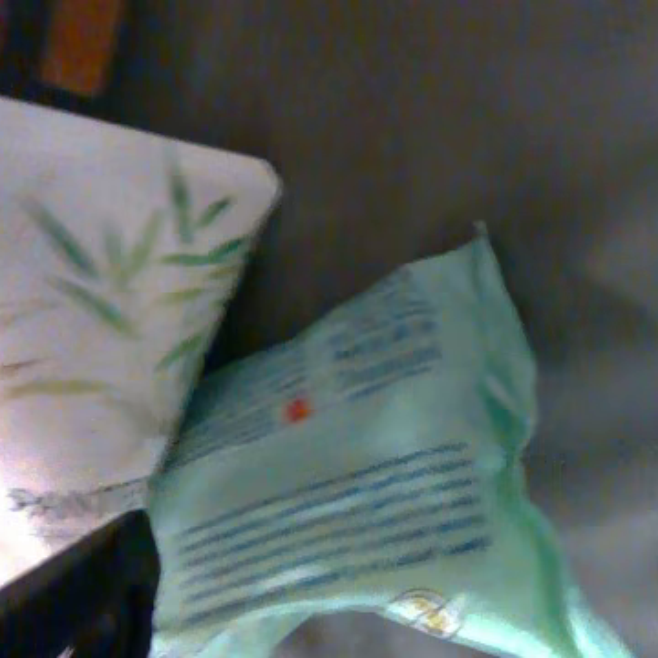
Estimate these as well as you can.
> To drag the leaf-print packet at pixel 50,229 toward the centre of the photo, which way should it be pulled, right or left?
Right
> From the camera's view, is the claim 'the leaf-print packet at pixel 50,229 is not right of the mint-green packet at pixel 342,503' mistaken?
No
